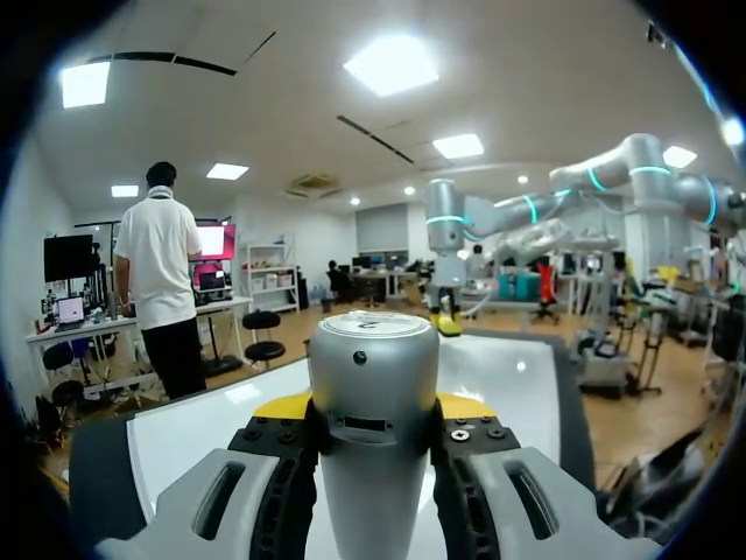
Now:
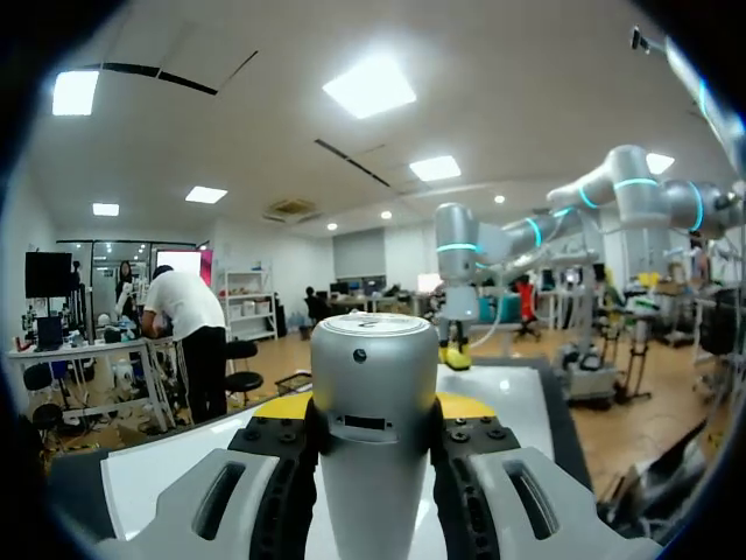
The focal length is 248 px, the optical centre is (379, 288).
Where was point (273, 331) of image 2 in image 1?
[295, 304]
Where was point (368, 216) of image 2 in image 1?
[391, 192]
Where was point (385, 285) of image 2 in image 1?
[407, 260]
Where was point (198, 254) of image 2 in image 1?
[221, 229]
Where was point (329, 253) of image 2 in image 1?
[352, 228]
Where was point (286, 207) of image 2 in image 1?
[308, 182]
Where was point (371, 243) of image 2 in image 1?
[394, 218]
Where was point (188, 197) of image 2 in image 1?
[209, 174]
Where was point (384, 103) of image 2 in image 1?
[406, 81]
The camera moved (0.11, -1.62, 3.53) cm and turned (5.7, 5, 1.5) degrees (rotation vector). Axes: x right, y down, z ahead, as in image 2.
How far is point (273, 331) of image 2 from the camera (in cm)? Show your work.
In image 1: (295, 304)
Lens distortion: too large to triangulate
Depth by eye ≈ 493.5 cm
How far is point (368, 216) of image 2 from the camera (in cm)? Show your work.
In image 1: (391, 192)
Lens distortion: small
Corrected for the turn = (391, 192) rotated by (-5.7, -5, -1.5) degrees = (367, 219)
Shift in y = 219 − 216 = 3 px, too small to triangulate
Depth by eye ≈ 505.0 cm
